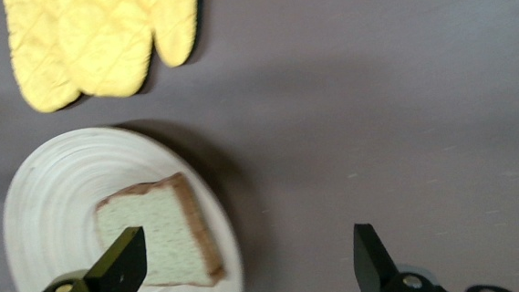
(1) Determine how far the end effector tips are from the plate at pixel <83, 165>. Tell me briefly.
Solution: 12.1 inches.
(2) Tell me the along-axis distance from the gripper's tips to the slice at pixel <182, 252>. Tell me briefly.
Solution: Around 7.4 inches to go.
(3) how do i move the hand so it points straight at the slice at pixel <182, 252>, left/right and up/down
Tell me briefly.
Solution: 3.2 inches left and 4.6 inches down, roughly.
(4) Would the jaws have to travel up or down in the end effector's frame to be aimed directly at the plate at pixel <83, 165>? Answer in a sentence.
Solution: It's down in the gripper's frame.
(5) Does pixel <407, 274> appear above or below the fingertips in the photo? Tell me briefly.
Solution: Pixel <407, 274> appears below the fingertips in the photo.
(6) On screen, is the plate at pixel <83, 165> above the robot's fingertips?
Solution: Yes.
